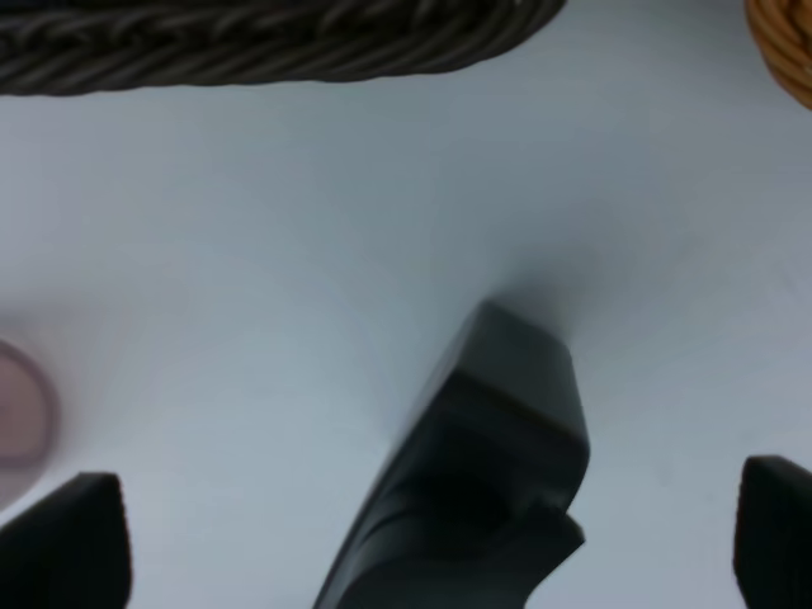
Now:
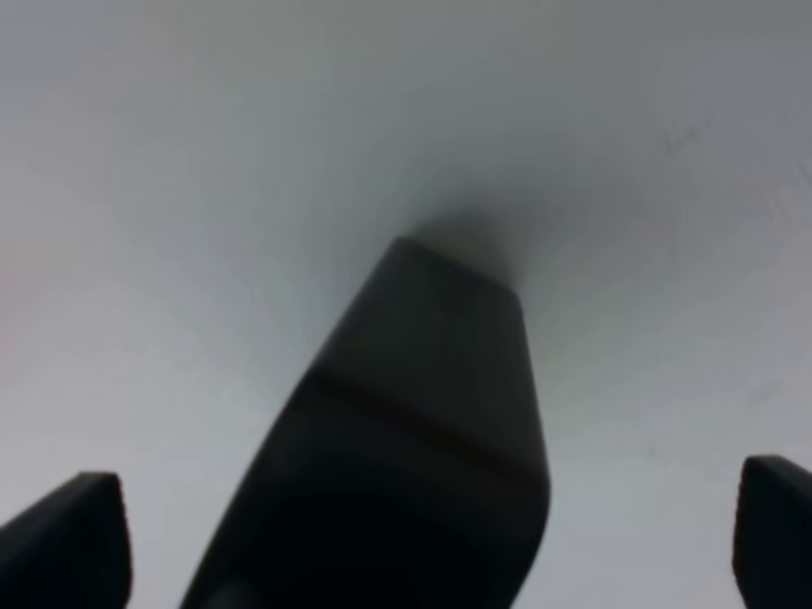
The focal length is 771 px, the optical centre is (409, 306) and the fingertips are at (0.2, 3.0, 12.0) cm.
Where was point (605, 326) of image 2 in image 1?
[633, 375]
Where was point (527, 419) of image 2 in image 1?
[574, 412]
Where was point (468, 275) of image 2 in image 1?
[533, 329]
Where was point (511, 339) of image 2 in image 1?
[565, 371]
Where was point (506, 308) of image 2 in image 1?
[561, 353]
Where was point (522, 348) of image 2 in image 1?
[572, 378]
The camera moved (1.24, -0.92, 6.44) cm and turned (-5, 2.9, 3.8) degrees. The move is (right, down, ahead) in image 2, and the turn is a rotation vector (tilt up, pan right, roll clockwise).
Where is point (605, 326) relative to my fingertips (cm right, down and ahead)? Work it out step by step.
Same point in image 1: (633, 375)
Lens distortion: small
Without the rotation = (633, 375) rotated by (5, -2.9, -3.8) degrees = (592, 294)
Parallax in y = 294 - 326 = -32 px
Pixels from centre = 294 - 306 = -12 px
Depth = (focal length · move down - pixels from centre · move ahead) / parallax = (771 · (-0.92) - (-12) · 6.44) / (-32) = (-709.32 - (-77.28)) / (-32) = -632.04 / (-32) = 19.8 cm
Right of the camera = (x - centre x) · depth / focal length = (605 - 409) · 19.8 / 771 = 5.0 cm
Down from the camera = (y - centre y) · depth / focal length = (326 - 306) · 19.8 / 771 = 0.5 cm
From the fingertips = (right, down, depth) - fingertips = (5.0, 0.5, 19.8) - (0.2, 3.0, 12.0) = (4.8, -2.5, 7.8) cm
Between the fingers? no
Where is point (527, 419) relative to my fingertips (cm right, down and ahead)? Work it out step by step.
Same point in image 1: (574, 412)
Lens distortion: small
Without the rotation = (574, 412) rotated by (5, -2.9, -3.8) degrees = (537, 334)
Parallax in y = 334 - 419 = -85 px
Pixels from centre = 334 - 306 = 28 px
Depth = (focal length · move down - pixels from centre · move ahead) / parallax = (771 · (-0.92) - 28 · 6.44) / (-85) = (-709.32 - 180.32) / (-85) = -889.64 / (-85) = 10.5 cm
Right of the camera = (x - centre x) · depth / focal length = (527 - 409) · 10.5 / 771 = 1.6 cm
Down from the camera = (y - centre y) · depth / focal length = (419 - 306) · 10.5 / 771 = 1.5 cm
From the fingertips = (right, down, depth) - fingertips = (1.6, 1.5, 10.5) - (0.2, 3.0, 12.0) = (1.4, -1.5, -1.5) cm
Between the fingers? no
